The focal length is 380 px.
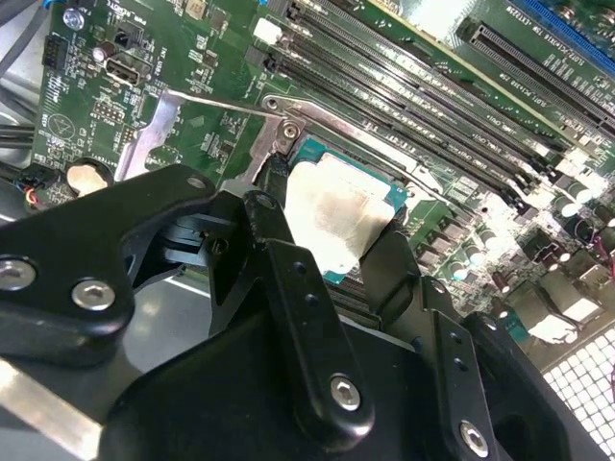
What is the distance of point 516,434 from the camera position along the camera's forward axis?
9.0 centimetres

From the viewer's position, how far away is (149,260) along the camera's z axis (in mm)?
96

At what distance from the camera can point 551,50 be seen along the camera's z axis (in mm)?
162

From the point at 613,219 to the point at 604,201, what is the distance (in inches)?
0.47

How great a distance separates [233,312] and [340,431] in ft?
0.148

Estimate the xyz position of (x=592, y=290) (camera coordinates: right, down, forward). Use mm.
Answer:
(163, 35, 214)

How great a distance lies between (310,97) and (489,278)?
0.509 feet

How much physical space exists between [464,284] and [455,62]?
0.472 ft

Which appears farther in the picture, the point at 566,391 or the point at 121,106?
the point at 566,391

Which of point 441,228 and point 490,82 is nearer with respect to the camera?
point 490,82

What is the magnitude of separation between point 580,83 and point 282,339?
0.599 feet

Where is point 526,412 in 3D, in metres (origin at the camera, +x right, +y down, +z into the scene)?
(0.053, 0.044, 0.091)

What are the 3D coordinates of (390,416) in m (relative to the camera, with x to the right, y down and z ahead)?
(0.016, 0.035, 0.071)

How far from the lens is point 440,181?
197 millimetres

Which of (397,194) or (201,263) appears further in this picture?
(397,194)

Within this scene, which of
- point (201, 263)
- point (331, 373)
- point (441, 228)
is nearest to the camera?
point (331, 373)

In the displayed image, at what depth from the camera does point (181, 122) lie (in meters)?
0.181

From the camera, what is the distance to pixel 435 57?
145 mm

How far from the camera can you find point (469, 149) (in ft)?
0.601

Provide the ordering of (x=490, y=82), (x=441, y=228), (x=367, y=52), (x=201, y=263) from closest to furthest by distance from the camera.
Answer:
(x=201, y=263)
(x=490, y=82)
(x=367, y=52)
(x=441, y=228)

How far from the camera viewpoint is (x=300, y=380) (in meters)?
0.062

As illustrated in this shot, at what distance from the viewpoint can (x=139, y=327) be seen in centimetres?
19.6

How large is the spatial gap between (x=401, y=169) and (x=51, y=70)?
0.553 feet
